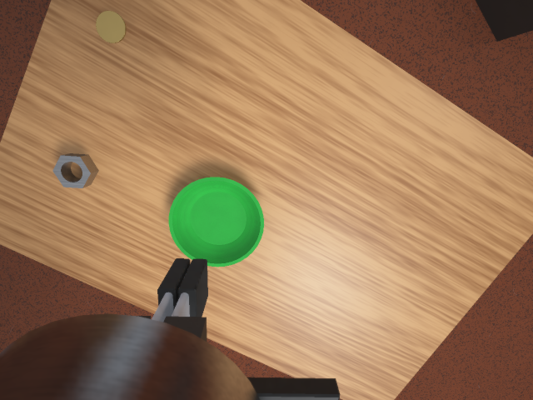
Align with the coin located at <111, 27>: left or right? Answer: left
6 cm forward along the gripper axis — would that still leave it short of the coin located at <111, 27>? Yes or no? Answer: yes
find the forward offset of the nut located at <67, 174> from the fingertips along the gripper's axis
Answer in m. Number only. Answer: 0.114
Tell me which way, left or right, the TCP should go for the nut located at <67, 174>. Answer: left
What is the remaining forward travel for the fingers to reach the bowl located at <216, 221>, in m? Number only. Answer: 0.118
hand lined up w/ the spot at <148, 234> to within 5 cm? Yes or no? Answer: no
